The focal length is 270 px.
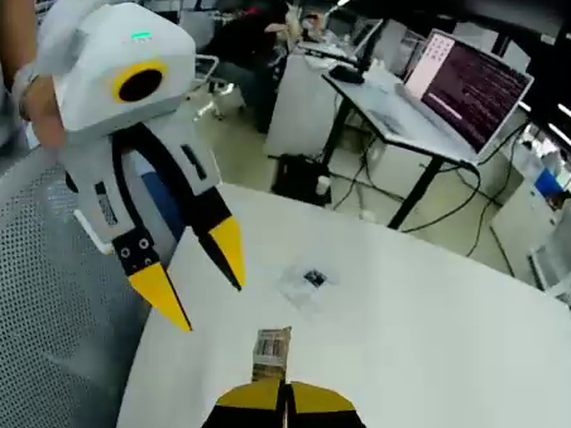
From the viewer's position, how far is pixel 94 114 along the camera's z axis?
97 millimetres

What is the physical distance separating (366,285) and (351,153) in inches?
81.50

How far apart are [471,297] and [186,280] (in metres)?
0.44

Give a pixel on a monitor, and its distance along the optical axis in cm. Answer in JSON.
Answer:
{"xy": [465, 68], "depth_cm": 44.3}

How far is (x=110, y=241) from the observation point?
125 mm

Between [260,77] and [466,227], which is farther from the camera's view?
[466,227]

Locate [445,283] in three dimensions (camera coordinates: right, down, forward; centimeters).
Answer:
(25.7, 10.1, 36.3)

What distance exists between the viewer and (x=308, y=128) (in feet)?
5.49

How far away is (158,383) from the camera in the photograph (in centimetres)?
17.3

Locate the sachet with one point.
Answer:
[272, 349]

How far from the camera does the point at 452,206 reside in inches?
90.08

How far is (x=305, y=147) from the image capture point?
5.802 feet

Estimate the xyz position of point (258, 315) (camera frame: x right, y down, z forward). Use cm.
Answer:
(-2.7, 9.9, 25.0)

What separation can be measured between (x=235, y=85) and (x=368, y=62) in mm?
1169

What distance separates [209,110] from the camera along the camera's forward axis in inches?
87.70

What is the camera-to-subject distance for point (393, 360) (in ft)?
0.81

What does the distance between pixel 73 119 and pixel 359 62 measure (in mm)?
1317

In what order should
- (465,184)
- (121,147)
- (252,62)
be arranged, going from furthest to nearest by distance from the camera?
(465,184), (252,62), (121,147)

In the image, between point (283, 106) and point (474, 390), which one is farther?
point (283, 106)
